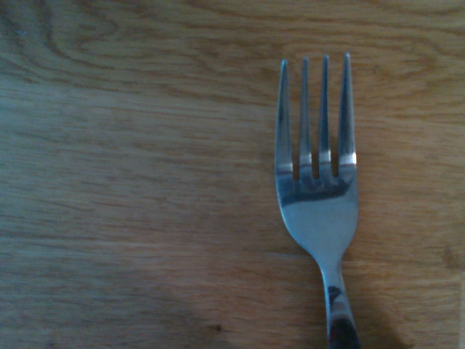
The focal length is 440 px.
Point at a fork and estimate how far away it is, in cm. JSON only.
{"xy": [318, 207], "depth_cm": 14.9}
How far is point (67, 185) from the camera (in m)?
0.152
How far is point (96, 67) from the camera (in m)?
0.156
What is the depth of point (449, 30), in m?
0.160
